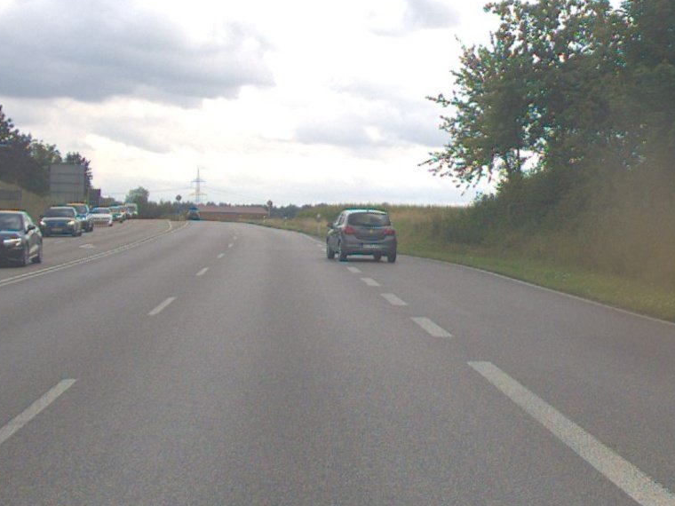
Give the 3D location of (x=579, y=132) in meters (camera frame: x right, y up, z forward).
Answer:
(8.61, 4.08, 50.56)

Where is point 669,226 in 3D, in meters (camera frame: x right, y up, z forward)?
(9.23, 0.69, 39.24)

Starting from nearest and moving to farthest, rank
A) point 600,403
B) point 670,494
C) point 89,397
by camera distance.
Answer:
point 670,494 → point 600,403 → point 89,397

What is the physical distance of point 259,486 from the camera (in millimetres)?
8158

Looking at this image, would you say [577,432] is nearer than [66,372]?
Yes

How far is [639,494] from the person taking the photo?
25.4 ft

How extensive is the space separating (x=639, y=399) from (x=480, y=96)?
48.8 m

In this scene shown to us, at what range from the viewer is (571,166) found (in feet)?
173

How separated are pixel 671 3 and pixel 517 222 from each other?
48.0 ft

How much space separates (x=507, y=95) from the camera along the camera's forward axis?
5337cm

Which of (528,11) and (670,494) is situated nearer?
(670,494)

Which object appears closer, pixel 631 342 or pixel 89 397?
pixel 89 397

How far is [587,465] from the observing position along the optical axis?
8584 mm

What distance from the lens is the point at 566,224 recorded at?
49459 millimetres

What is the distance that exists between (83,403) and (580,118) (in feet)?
137

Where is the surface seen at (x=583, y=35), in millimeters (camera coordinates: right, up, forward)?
(8941, 7563, 51473)

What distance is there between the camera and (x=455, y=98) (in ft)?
197

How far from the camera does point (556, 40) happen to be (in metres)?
52.8

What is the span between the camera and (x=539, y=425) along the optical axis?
408 inches

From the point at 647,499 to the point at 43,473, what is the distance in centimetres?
354

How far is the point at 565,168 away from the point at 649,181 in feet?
23.6

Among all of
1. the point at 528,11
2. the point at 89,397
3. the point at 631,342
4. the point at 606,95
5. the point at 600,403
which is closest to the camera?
the point at 600,403

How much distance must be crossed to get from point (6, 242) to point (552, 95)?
72.3ft
